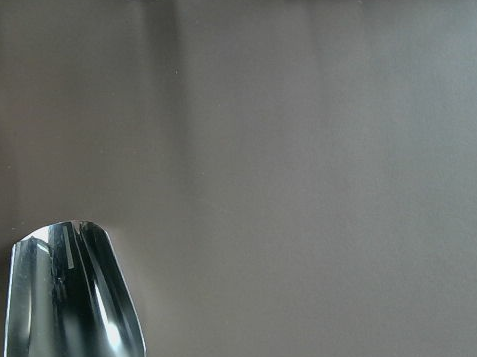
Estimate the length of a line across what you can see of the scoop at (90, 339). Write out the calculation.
Actual span ≈ 9.4 cm
Edges: (5, 339), (142, 339)
Span in the image = 142 - 5 = 137 px
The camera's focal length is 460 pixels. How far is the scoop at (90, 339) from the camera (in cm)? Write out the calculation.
Depth = focal length · actual span / span in the image = 460 · 9.4 / 137 = 31.6 cm
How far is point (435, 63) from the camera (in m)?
0.35
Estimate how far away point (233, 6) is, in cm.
35.2
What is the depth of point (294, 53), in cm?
35.1
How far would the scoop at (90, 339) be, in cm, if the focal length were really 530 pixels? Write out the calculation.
Depth = focal length · actual span / span in the image = 530 · 9.4 / 137 = 36.4 cm
